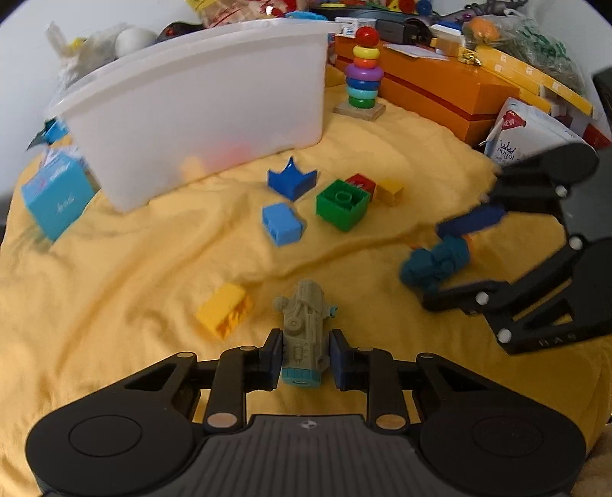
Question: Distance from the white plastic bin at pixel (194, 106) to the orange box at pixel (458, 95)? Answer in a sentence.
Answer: The direct distance between the orange box at pixel (458, 95) and the white plastic bin at pixel (194, 106) works out to 30.7 cm.

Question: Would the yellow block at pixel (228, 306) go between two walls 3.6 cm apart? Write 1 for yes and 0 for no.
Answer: 1

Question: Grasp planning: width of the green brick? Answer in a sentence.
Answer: The true width of the green brick is 3.7 cm.

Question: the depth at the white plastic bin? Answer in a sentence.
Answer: In camera coordinates, the white plastic bin has a depth of 19.9 cm.

